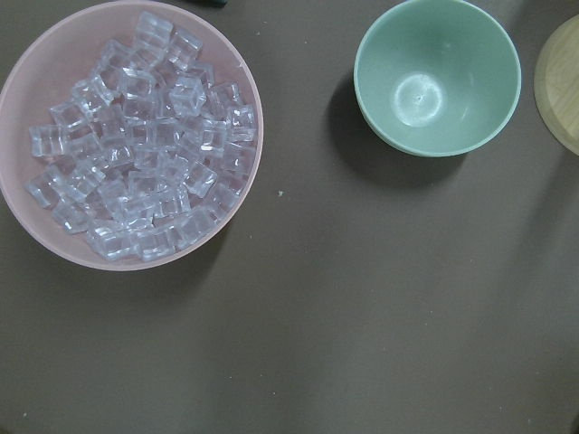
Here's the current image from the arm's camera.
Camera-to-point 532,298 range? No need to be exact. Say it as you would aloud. thirty-seven centimetres
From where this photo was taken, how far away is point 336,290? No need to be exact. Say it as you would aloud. thirty-eight centimetres
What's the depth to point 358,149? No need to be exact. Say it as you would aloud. thirty-nine centimetres
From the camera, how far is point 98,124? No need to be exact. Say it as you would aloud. thirty-five centimetres
